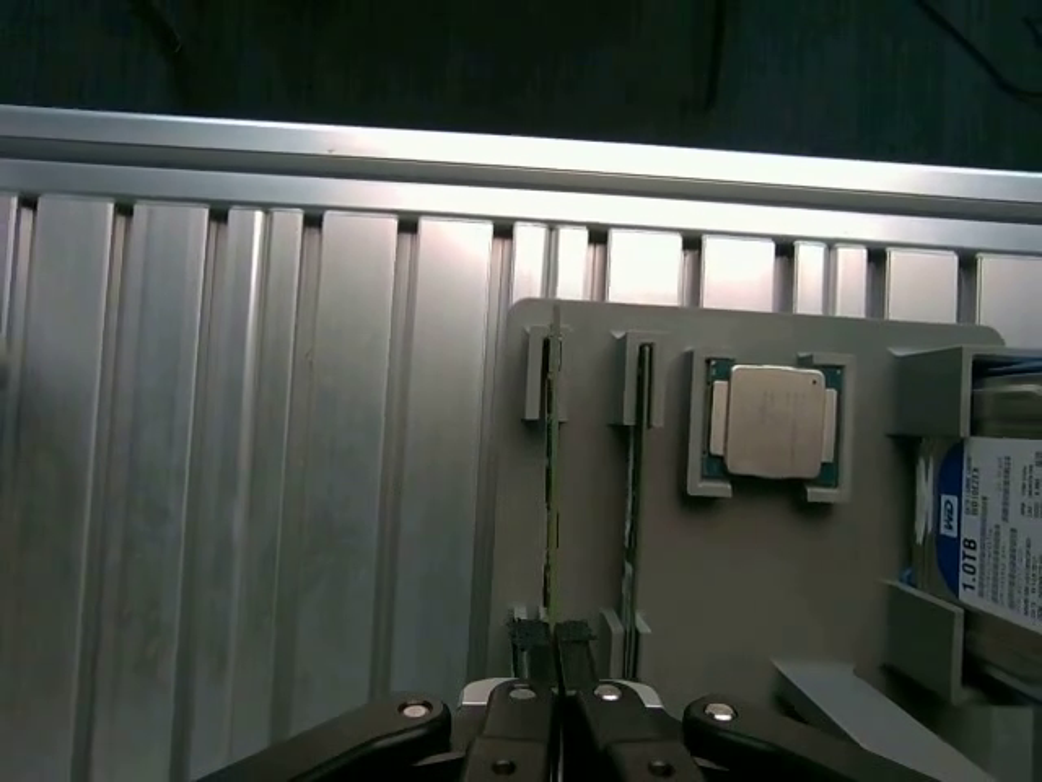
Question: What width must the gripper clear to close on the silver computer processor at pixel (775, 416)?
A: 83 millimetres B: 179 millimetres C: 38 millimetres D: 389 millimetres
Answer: C

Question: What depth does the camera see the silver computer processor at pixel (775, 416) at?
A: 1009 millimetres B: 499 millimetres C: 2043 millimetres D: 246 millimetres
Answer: D

